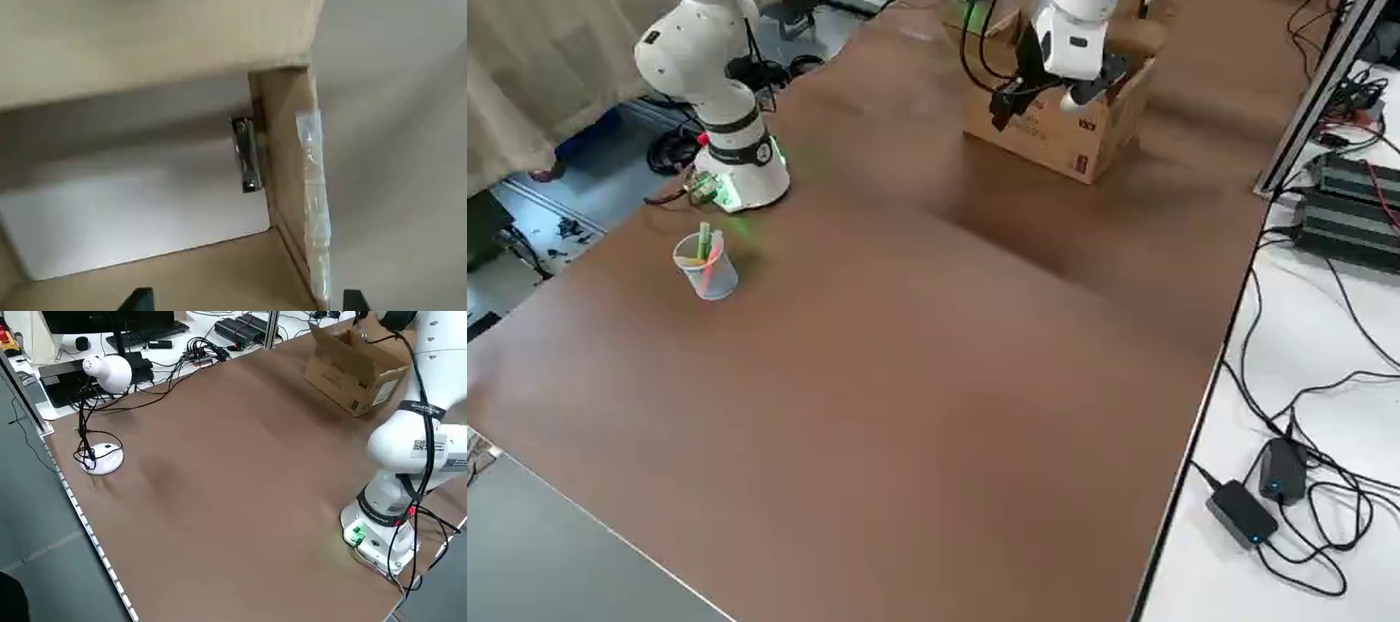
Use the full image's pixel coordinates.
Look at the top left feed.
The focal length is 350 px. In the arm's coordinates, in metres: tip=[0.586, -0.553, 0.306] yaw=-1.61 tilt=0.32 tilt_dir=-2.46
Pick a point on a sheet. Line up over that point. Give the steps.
Sheet: at (133, 206)
Going straight down, the gripper lands at: (213, 140)
Offset right in the image ~ -0.106 m
Offset up in the image ~ -0.078 m
Image right, in the arm's axes = (cos(yaw), sin(yaw)) = (cos(-1.61), sin(-1.61)) = (-0.039, -0.999)
Image up, in the arm's axes = (-sin(yaw), cos(yaw)) = (0.999, -0.039)
Move = offset right * image right + offset up * image up = -0.106 * (-0.039, -0.999) + (-0.078) * (0.999, -0.039) = (-0.074, 0.109) m
Target = tip + move = (0.586, -0.553) + (-0.074, 0.109) = (0.512, -0.444) m
Length of the move = sqrt((-0.074)**2 + 0.109**2) = 0.132 m
Lined up to begin with (within 0.02 m)? 0.132 >= 0.02, so no
